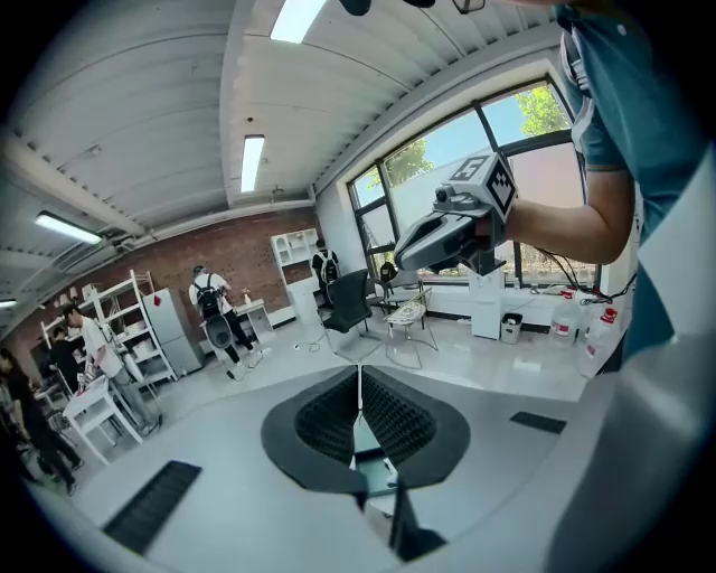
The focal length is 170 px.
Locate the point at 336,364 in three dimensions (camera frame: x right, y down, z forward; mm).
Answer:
(-301, 1116, 2189)

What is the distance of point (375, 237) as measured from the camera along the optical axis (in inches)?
159.46

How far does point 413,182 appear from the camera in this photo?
274.2 centimetres

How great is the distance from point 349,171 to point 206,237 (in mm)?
3739

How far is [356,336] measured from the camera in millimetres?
2853

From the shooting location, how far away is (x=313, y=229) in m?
4.633

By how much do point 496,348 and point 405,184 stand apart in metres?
3.034

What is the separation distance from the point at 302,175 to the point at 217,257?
288.0cm

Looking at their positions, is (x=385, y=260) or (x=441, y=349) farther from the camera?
(x=385, y=260)

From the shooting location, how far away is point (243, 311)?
3.269m

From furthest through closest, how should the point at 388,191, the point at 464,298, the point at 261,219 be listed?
the point at 261,219
the point at 388,191
the point at 464,298

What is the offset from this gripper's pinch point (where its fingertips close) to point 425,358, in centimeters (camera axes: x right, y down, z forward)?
(82.0, 87.0, 178.1)

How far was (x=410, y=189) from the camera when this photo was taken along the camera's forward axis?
2.853 metres

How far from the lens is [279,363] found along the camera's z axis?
247.5 centimetres

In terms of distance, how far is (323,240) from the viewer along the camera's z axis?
198.54 inches

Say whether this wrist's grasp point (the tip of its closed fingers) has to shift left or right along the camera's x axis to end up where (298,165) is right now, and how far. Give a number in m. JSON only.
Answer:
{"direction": "left", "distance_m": 1.271}

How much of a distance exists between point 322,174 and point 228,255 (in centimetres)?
311.4

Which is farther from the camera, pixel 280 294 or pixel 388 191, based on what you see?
pixel 280 294

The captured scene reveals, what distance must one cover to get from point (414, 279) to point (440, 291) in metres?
0.481

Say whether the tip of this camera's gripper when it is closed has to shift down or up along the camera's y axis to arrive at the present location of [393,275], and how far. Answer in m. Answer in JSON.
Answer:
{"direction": "up", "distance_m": 0.216}

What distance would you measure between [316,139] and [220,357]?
4.712 metres

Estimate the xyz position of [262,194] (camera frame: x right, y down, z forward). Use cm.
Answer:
(-244.6, -228.9, 369.8)

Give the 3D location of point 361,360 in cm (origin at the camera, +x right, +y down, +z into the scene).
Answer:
(5.2, 104.0, 214.7)

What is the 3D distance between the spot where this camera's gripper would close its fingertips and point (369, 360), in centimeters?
222.6

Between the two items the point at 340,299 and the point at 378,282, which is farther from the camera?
the point at 378,282

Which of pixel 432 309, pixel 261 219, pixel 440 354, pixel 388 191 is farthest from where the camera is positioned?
pixel 261 219

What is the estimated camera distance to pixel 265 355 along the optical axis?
9.202ft
